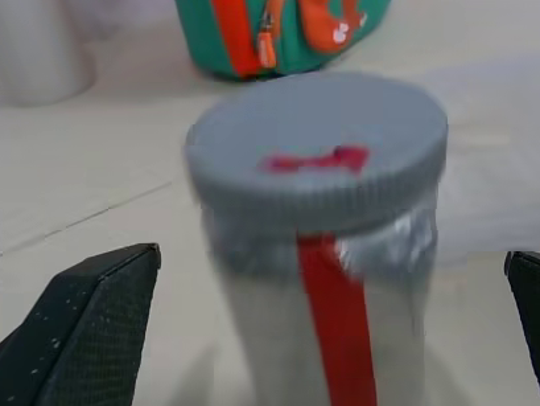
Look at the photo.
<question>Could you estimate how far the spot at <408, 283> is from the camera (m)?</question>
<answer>0.090 metres</answer>
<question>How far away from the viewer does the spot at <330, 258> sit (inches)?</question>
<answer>3.2 inches</answer>
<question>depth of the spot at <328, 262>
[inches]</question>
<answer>3.2 inches</answer>
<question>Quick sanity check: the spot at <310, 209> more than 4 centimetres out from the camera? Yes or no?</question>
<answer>yes</answer>
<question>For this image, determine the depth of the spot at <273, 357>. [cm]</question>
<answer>9.8 centimetres</answer>
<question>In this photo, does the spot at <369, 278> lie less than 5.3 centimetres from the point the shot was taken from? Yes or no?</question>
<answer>no</answer>
